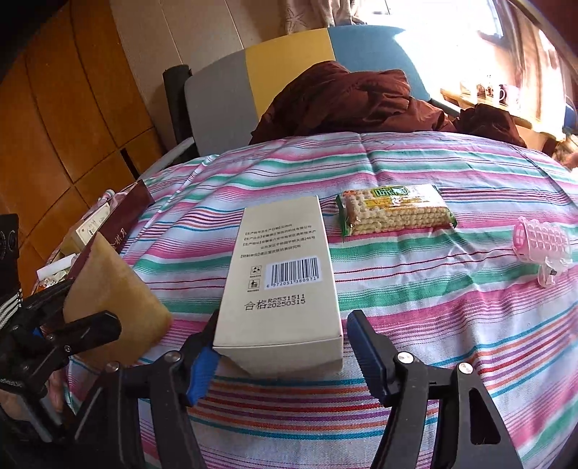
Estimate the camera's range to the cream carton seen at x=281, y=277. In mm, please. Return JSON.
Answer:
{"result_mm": 98}
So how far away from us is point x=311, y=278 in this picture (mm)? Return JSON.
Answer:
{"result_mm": 94}
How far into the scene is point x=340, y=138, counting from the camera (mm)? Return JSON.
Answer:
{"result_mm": 335}
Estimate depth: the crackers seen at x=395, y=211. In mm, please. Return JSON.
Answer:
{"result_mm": 160}
